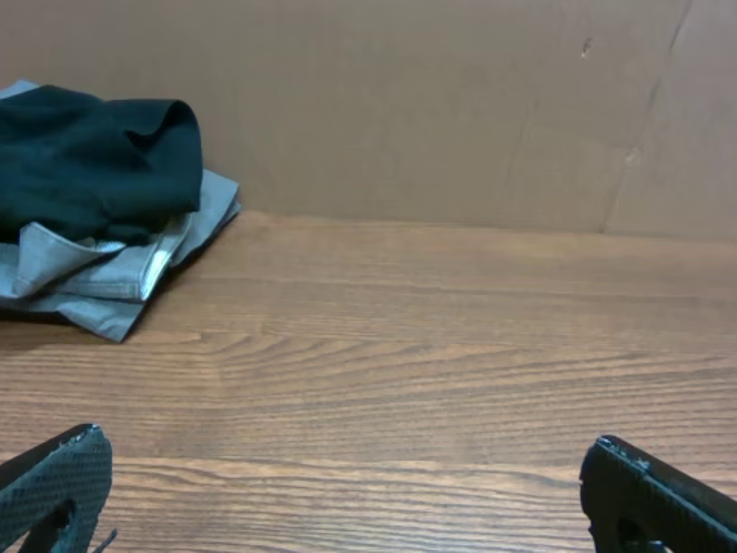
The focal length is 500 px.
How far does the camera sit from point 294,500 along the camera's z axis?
27.0cm

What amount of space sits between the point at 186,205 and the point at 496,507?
0.305 m

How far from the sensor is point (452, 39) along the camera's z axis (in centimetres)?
52.0

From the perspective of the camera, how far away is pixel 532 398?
1.194 feet

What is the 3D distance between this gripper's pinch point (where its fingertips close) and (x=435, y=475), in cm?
22.2

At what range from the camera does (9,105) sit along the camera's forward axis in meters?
0.444

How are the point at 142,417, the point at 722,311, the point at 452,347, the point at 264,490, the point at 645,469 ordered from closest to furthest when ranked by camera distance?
the point at 645,469 → the point at 264,490 → the point at 142,417 → the point at 452,347 → the point at 722,311

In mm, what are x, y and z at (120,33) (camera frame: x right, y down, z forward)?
(-250, -245, 490)

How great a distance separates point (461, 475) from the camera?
0.977 ft

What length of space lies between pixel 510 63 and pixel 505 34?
0.030m

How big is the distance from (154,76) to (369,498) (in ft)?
1.536

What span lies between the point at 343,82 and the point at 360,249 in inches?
7.09

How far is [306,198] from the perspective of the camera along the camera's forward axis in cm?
60.1

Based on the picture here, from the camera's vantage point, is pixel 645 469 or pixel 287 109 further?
pixel 287 109

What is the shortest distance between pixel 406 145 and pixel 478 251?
0.147 meters

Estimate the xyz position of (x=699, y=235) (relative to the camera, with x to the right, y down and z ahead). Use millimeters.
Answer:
(436, -54, 671)

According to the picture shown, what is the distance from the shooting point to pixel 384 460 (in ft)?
0.989

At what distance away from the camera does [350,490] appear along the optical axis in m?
0.279

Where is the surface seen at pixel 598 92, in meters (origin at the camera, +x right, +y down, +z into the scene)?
(0.255, -0.204, 0.562)

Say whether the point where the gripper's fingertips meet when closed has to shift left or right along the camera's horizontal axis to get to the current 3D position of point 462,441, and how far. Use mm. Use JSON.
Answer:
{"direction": "right", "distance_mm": 65}

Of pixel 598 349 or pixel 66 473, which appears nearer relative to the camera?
pixel 66 473

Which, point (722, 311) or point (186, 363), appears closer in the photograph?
point (186, 363)

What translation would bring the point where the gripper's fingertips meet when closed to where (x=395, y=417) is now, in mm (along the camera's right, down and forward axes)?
(22, 60, 238)

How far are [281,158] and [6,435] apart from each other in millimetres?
386

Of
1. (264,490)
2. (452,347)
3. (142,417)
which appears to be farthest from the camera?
(452,347)

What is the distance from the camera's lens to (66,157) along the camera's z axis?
0.397 meters

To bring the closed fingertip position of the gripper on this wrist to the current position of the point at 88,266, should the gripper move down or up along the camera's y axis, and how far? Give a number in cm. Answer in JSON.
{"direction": "up", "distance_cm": 4.1}
